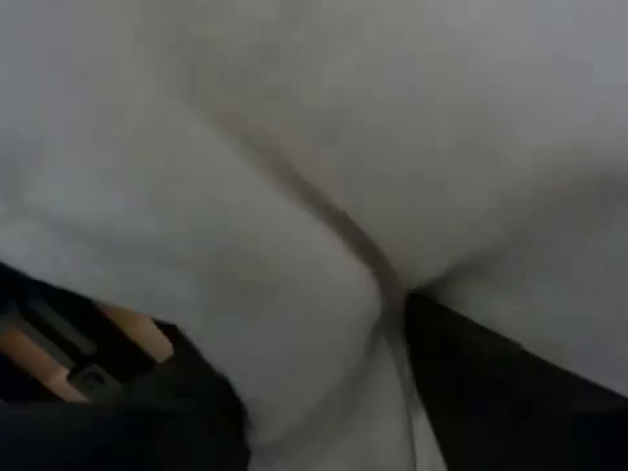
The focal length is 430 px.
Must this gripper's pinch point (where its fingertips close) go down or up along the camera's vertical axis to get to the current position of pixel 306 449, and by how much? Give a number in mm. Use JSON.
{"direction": "down", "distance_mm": 28}

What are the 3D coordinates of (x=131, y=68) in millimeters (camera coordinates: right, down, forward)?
(-38, -35, 87)

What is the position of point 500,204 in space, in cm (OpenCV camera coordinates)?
(4.4, -0.7, 10.0)

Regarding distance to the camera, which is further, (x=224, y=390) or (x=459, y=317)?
(x=459, y=317)

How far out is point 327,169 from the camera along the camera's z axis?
98 millimetres

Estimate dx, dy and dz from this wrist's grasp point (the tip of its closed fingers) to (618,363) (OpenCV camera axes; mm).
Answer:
(73, 14, 2)

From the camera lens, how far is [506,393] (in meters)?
0.063

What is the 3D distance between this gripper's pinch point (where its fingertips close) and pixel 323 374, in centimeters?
2.0

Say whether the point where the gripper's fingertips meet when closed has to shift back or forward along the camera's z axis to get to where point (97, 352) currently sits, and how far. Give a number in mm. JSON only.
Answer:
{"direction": "forward", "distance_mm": 80}

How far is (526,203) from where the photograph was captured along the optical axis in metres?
0.100

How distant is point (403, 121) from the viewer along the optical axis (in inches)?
3.71

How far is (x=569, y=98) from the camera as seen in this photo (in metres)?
0.091

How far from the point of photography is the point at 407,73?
0.091m

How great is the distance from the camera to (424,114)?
0.094m

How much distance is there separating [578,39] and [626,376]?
0.086 meters

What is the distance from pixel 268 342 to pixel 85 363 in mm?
144

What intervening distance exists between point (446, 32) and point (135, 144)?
0.224 ft

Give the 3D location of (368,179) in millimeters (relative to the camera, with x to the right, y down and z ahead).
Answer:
(12, -13, 99)

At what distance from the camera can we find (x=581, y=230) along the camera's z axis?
0.104 metres

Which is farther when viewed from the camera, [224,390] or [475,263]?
[475,263]

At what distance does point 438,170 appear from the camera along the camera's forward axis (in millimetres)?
98

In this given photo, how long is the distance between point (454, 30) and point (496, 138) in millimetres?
25

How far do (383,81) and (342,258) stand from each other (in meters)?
0.040

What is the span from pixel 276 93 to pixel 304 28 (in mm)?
14
